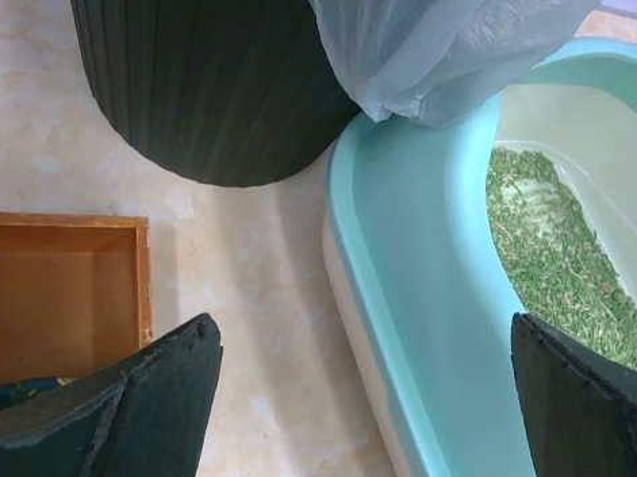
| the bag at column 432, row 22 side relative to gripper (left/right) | right |
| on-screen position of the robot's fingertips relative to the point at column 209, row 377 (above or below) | above |
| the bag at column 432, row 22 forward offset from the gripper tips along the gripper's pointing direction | 81 mm |
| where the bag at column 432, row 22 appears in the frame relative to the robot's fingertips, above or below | above |
